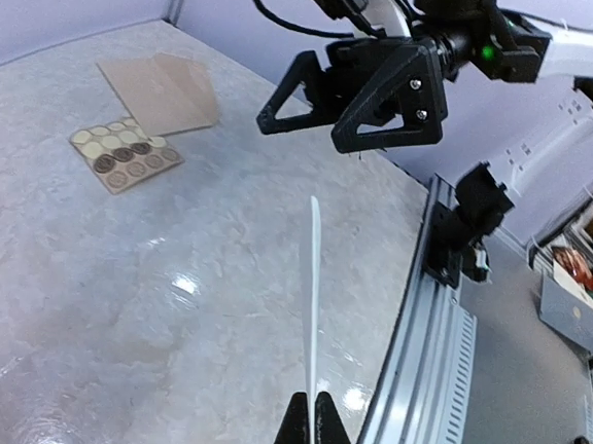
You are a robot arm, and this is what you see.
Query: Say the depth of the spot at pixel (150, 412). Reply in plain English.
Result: About 25.0 cm from the camera.
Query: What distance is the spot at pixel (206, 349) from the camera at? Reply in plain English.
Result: 30.8 cm or so.
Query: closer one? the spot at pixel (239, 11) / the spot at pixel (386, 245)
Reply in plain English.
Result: It's the spot at pixel (386, 245).
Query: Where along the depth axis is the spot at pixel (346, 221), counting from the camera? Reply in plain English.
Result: Maybe 51.3 cm.
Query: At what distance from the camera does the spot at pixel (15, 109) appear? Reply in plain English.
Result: I'd say 37.5 cm.
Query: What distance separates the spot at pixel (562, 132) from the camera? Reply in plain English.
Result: About 40.1 cm from the camera.
